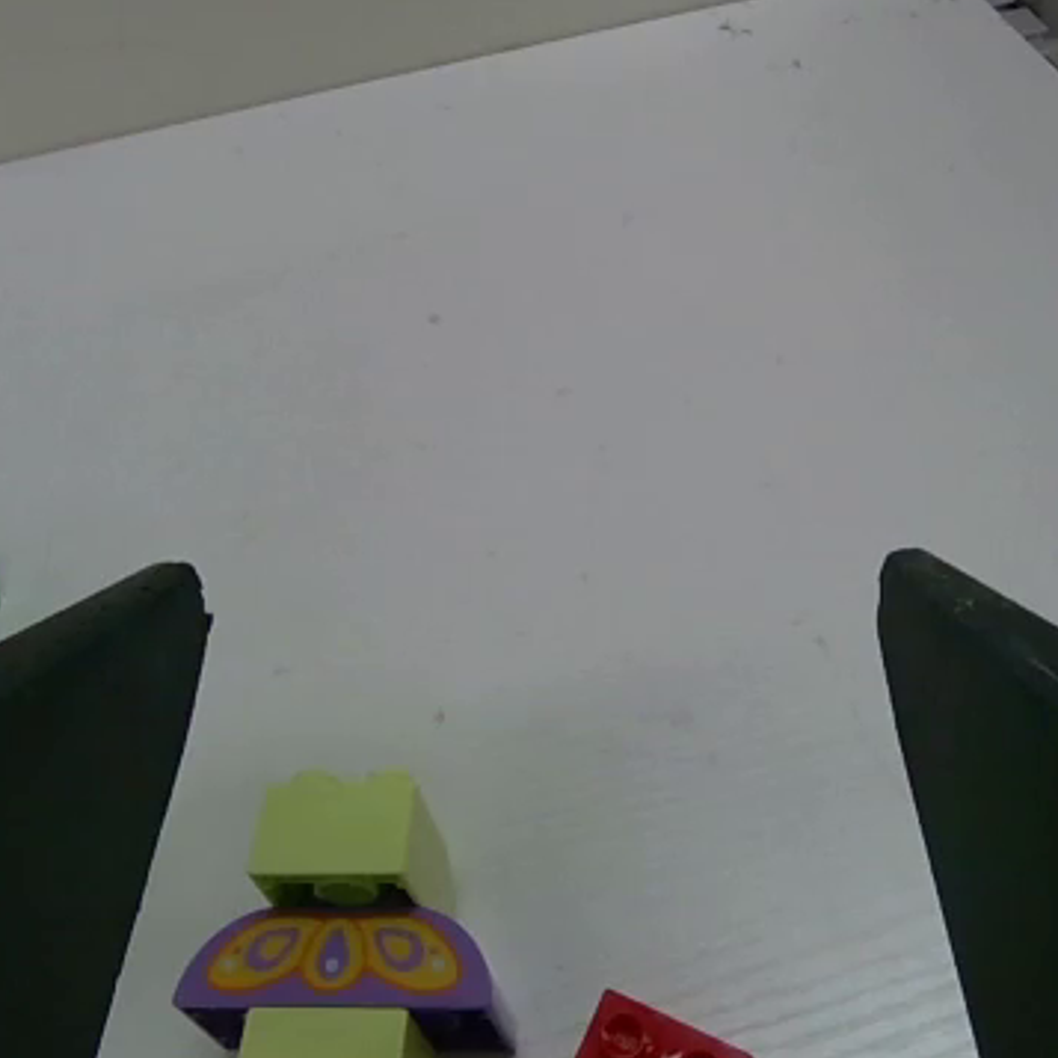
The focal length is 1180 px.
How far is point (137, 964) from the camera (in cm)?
26.0
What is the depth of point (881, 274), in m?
0.393
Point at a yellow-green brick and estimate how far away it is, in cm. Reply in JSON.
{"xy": [333, 843], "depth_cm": 22.2}
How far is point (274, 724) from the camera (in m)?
0.299
